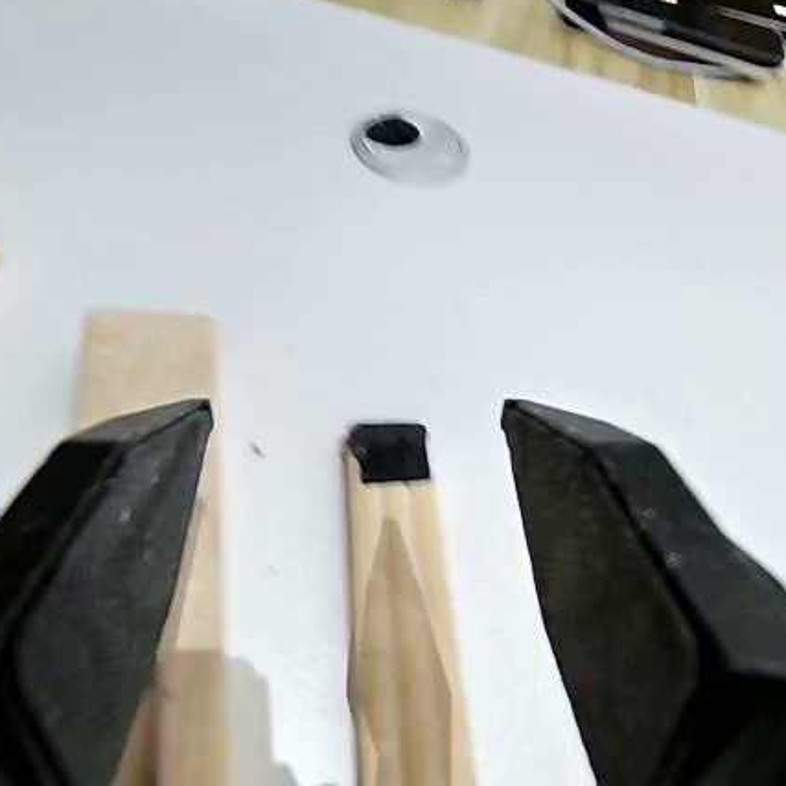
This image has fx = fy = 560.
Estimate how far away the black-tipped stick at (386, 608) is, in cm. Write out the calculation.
True span ≈ 2.7 cm
Endpoints: (351, 612), (451, 601)
Apparent span = √((451 - 351)² + (612 - 601)²) = 101 px
Distance from the camera = focal length · true span / apparent span = 560 · 2.7 / 101 = 15.0 cm
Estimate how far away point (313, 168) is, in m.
0.25
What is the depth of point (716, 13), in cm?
42.6
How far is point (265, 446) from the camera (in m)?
0.17
